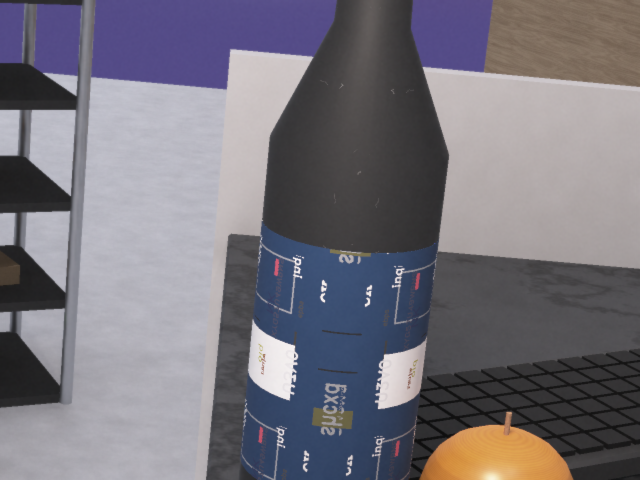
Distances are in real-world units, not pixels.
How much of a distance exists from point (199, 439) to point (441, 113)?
12.55 inches

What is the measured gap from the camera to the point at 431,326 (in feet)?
3.35

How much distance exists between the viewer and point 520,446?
677mm

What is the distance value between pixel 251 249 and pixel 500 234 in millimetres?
193

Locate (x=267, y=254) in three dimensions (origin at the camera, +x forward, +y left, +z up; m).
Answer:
(0.655, 0.022, -0.006)

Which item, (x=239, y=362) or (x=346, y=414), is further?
(x=239, y=362)

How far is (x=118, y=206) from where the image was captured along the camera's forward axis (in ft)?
11.95

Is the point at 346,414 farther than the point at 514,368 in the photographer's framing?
No

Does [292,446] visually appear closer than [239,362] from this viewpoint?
Yes

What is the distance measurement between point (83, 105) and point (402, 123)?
177.1 cm

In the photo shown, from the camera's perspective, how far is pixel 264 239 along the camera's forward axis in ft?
2.16

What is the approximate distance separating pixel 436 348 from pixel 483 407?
0.452 feet

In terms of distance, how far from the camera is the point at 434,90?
115.8 centimetres

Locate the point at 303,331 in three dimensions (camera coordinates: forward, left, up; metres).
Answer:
(0.646, 0.007, -0.038)

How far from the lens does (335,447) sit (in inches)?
25.83

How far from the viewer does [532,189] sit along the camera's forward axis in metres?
1.18

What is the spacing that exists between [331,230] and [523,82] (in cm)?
55.9

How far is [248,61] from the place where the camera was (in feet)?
3.77

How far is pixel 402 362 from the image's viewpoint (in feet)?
2.15

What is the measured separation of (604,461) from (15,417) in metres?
1.73

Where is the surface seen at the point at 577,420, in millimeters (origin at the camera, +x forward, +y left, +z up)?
(841, -138, -97)
